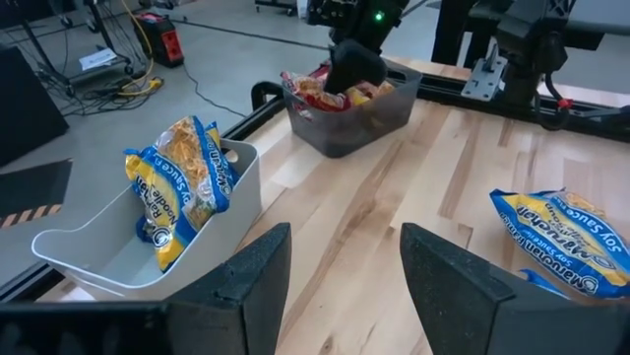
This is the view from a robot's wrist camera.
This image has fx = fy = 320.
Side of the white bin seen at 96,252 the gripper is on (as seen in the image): right
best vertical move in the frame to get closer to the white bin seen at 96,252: down
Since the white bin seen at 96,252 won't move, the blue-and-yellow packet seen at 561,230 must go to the left in the image to meet it.
